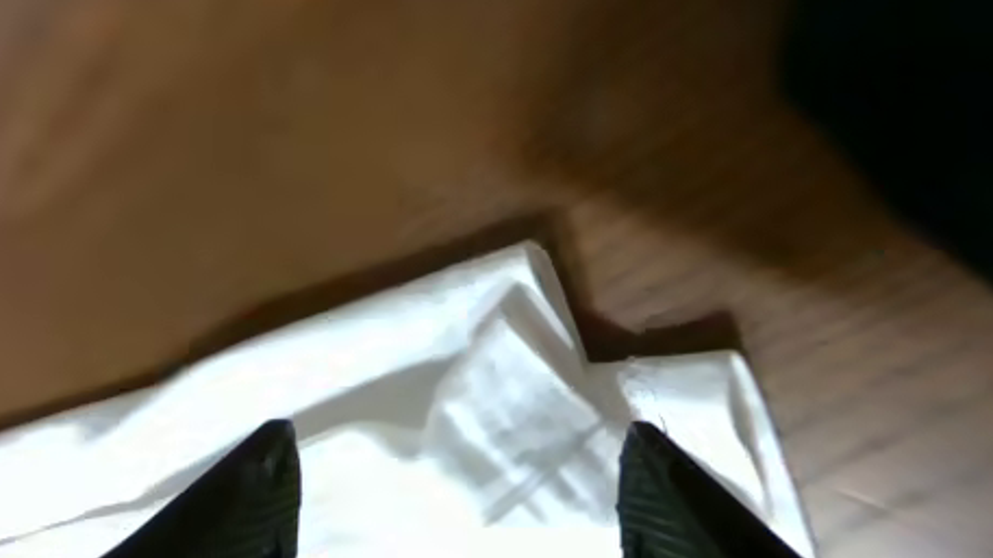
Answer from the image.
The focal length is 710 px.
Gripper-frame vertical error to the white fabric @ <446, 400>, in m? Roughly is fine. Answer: Down: 0.03 m
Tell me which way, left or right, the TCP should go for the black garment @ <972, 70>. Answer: Right
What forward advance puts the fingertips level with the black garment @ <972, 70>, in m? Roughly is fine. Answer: Approx. 0.04 m
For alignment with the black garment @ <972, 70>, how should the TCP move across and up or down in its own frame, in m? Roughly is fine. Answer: Right: 0.08 m, up: 0.05 m
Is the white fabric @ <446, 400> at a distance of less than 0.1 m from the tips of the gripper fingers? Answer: Yes
